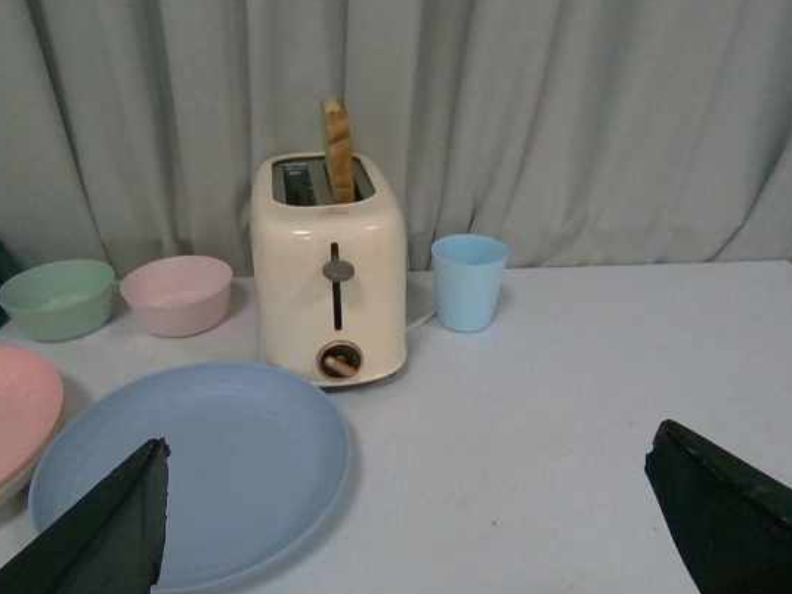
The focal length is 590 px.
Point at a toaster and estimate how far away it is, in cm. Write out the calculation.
Location: (328, 259)
Endpoints: (255, 274), (407, 263)
Apparent size = sqrt((407 - 255)**2 + (274 - 263)**2) = 152 px
Physical size ~ 12.7 cm
Distance = focal length * physical size / apparent size = 590 * 12.7 / 152 = 49.3 cm
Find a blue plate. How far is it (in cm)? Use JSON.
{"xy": [256, 436], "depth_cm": 48.1}
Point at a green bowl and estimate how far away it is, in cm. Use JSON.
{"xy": [79, 284], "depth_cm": 67.9}
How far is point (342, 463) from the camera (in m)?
0.427
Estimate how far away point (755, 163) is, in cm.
65.8
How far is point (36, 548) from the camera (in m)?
0.073
